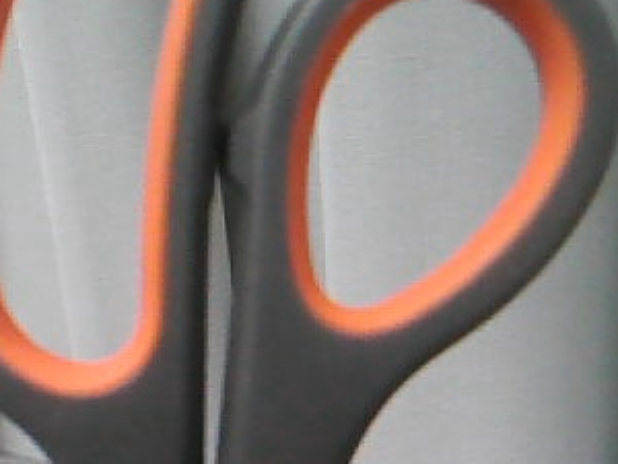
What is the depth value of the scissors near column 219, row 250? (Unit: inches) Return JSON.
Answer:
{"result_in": 4.8}
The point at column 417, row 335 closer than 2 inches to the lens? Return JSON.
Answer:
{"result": false}
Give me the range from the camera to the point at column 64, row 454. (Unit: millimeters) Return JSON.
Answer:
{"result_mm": 104}
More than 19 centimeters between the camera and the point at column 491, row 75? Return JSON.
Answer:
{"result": true}
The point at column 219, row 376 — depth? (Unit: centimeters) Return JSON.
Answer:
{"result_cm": 16.0}
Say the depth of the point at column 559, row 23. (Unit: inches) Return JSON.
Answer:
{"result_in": 4.8}
